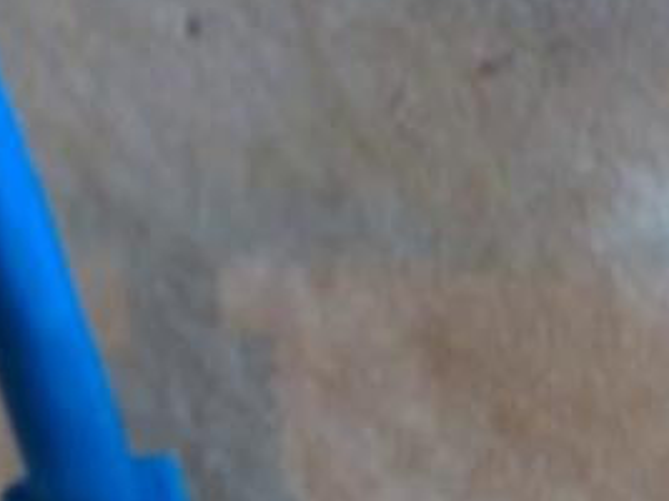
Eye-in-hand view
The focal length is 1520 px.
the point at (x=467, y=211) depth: 10 centimeters
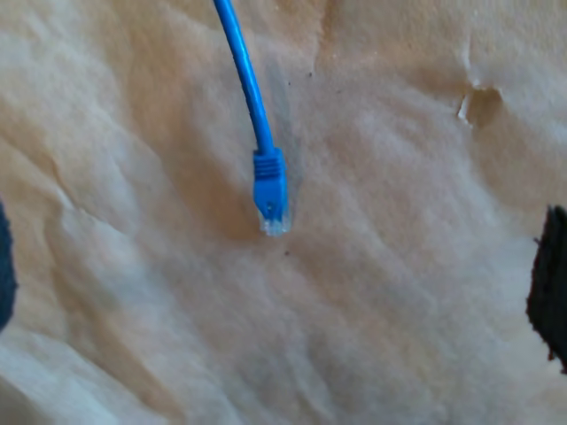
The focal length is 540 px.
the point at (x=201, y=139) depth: 22 centimeters
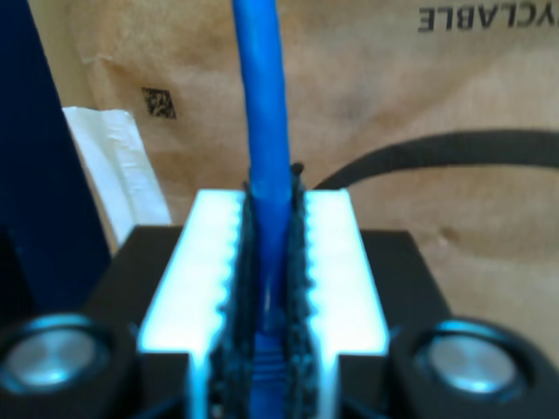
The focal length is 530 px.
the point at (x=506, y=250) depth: 33 centimeters
